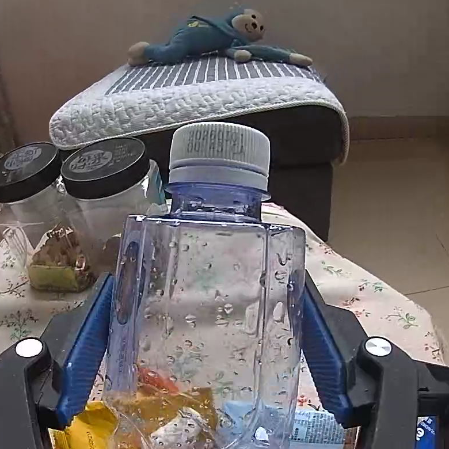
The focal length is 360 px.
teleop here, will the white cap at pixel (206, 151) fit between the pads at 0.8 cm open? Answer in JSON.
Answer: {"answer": false}
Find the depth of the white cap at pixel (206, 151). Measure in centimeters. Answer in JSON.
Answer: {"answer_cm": 10.6}
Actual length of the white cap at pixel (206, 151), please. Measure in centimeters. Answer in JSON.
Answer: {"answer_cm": 3.1}
